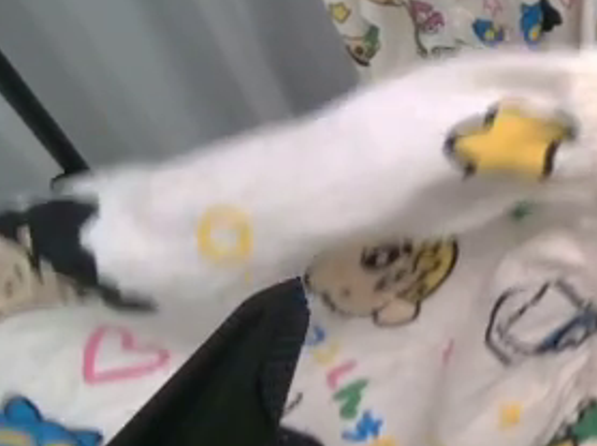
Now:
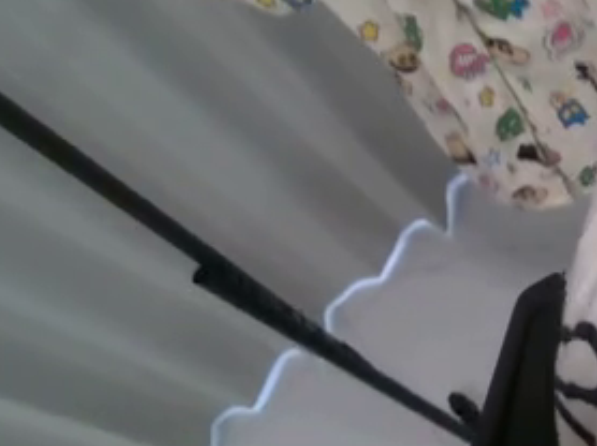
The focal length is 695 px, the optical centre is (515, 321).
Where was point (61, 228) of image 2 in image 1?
out of view
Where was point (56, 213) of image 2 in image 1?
out of view
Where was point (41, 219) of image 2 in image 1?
out of view
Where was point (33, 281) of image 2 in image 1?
out of view
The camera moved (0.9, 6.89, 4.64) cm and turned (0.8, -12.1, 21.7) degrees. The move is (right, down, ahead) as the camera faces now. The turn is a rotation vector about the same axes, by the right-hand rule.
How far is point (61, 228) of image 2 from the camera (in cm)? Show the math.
Match in image 1: out of view, so can't triangulate
Depth by eye ≈ 114.4 cm
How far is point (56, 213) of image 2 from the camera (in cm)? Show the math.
Match in image 1: out of view, so can't triangulate
Depth by eye ≈ 112.7 cm
